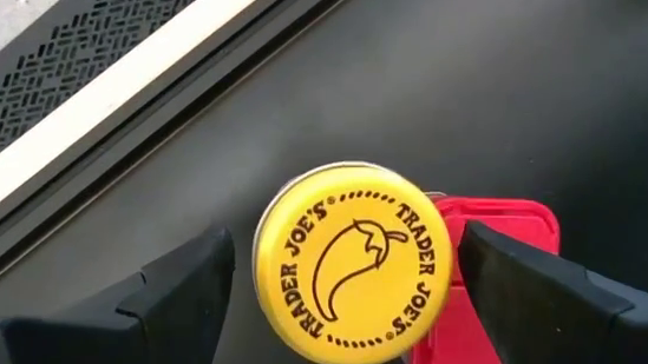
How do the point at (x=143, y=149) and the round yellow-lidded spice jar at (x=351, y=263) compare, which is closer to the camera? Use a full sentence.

Between the point at (x=143, y=149) and the round yellow-lidded spice jar at (x=351, y=263), the lens is nearest to the round yellow-lidded spice jar at (x=351, y=263).

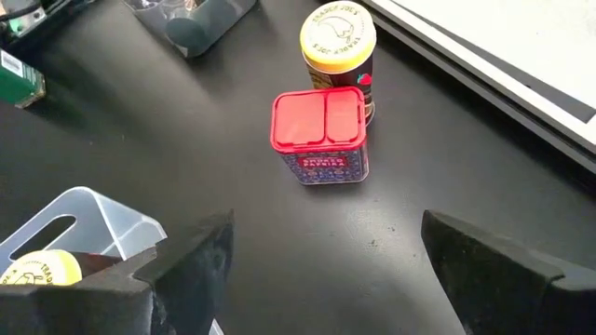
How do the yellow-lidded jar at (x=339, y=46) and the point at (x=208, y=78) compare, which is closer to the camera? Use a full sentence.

Between the yellow-lidded jar at (x=339, y=46) and the point at (x=208, y=78), the lens is nearest to the yellow-lidded jar at (x=339, y=46).

